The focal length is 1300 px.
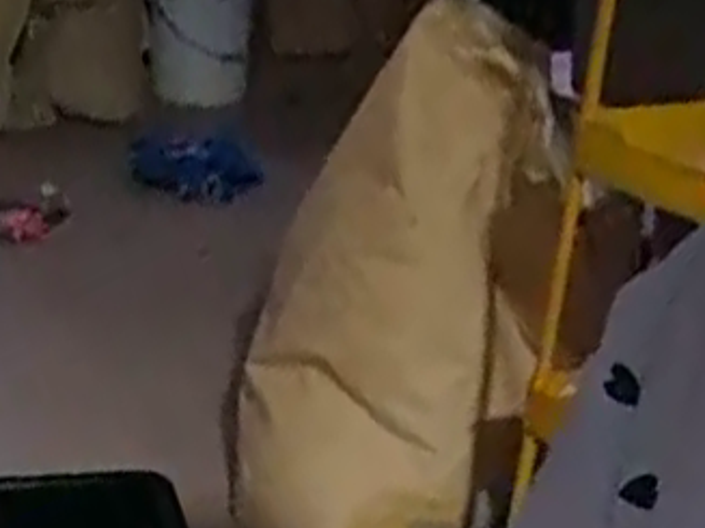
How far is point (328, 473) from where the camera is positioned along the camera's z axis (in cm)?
151.8

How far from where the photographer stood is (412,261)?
4.938ft

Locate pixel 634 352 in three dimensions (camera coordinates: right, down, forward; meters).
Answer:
(0.062, 0.020, 0.291)

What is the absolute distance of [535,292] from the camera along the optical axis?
1525mm

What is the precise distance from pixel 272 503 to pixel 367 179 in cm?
38.8

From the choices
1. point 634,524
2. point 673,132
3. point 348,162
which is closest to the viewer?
point 634,524

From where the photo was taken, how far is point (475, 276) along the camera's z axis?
1.533 m

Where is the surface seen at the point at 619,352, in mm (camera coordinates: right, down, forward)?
(59, 20, 292)

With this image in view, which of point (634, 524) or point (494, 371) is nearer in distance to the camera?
point (634, 524)

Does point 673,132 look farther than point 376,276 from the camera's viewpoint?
No

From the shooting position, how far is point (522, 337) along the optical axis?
4.997 feet

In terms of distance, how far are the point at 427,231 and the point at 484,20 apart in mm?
258

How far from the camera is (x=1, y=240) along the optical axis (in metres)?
2.770

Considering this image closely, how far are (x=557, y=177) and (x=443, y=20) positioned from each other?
22.4cm

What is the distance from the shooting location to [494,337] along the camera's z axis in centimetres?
150.7

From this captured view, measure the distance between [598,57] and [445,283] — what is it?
1.379ft

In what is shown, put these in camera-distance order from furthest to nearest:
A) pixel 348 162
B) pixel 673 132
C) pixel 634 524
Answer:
pixel 348 162, pixel 673 132, pixel 634 524

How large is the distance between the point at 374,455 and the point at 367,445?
15 millimetres

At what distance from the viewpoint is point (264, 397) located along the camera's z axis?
4.936ft

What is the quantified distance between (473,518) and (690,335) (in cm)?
130.1

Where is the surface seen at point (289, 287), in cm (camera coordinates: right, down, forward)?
(-7.4, 2.8, 152.7)

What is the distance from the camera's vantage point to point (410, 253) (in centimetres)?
150.3

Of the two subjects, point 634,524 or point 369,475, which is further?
point 369,475
